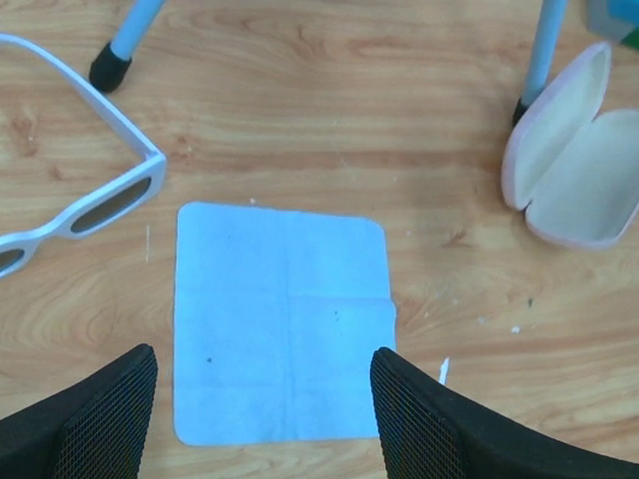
Along the camera's viewing axis, the light blue cloth located at <284, 287> is 31.2cm out.
The straight-line distance between the gripper tips and the smooth pale pink oval case located at <587, 161> is 37.9cm.
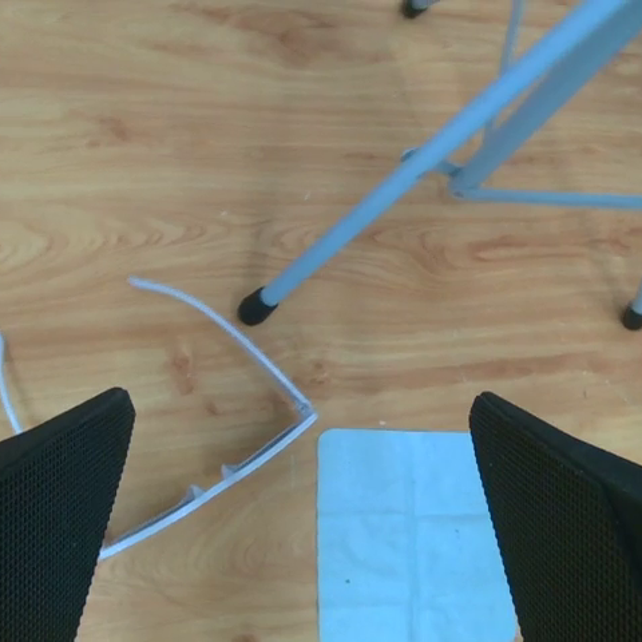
Along the camera's viewing axis, the light blue cloth located at <409, 565> is 37.6cm out.
